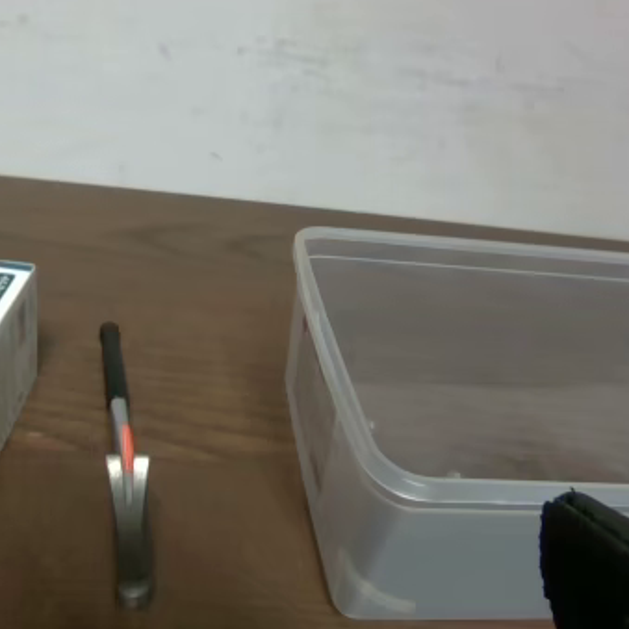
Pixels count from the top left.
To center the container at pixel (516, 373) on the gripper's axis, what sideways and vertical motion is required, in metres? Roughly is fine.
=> 0.19 metres to the right; 0.14 metres down
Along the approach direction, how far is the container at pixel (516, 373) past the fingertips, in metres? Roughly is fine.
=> ~0.28 metres
